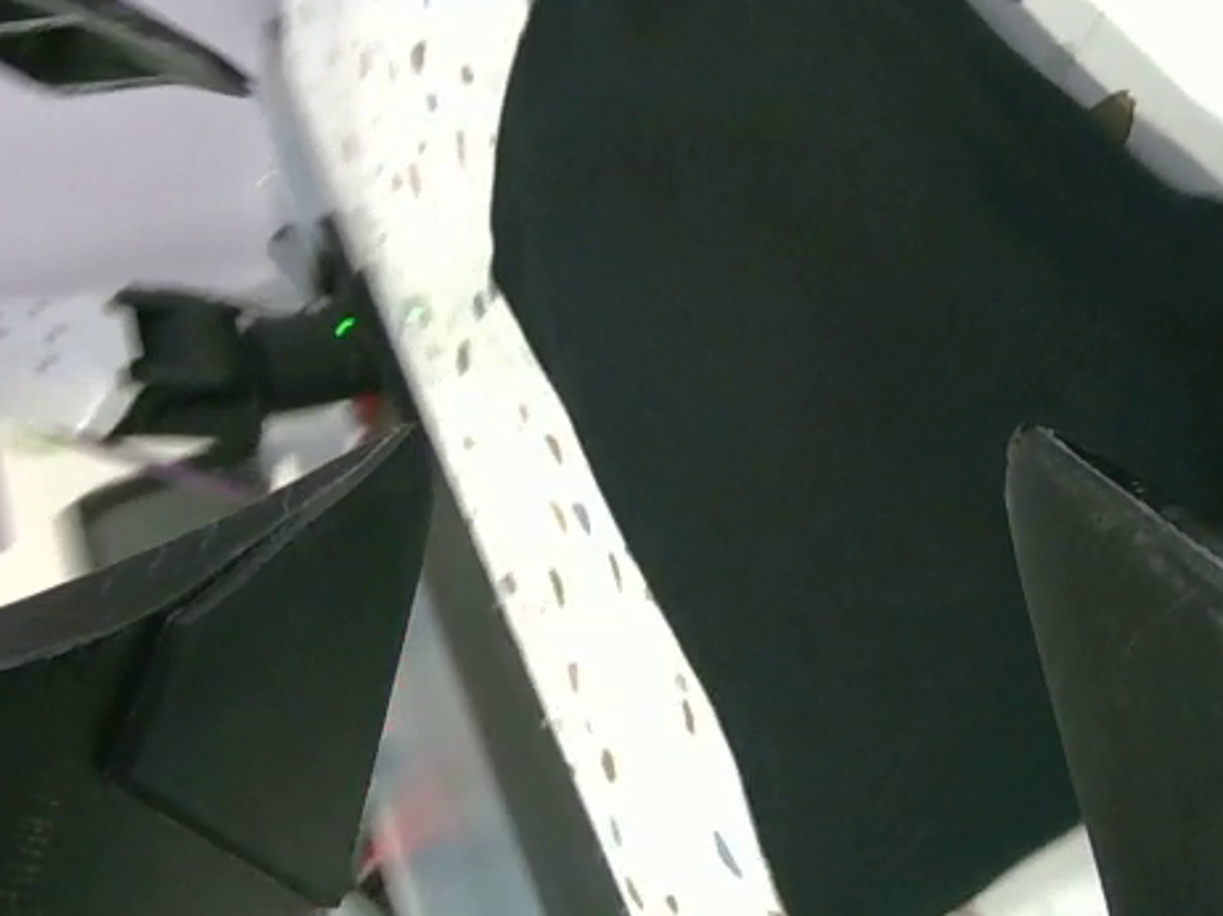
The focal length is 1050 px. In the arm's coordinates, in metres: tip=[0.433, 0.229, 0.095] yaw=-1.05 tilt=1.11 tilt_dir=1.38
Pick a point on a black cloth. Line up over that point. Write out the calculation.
Black cloth: at (816, 247)
Where the gripper would land: (1037, 372)
Gap right in the image ≈ -0.063 m
Gap up in the image ≈ 0.012 m
Image right, in the arm's axes = (cos(yaw), sin(yaw)) = (cos(-1.05), sin(-1.05)) = (0.498, -0.867)
Image up, in the arm's axes = (-sin(yaw), cos(yaw)) = (0.867, 0.498)
Move = gap right × image right + gap up × image up = -0.063 × (0.498, -0.867) + 0.012 × (0.867, 0.498) = (-0.021, 0.061) m
Target = tip + move = (0.433, 0.229) + (-0.021, 0.061) = (0.412, 0.290) m
Length of the move = √((-0.021)² + 0.061²) = 0.065 m
Lined up before moving (within 0.02 m)? 0.065 ≥ 0.02, so no
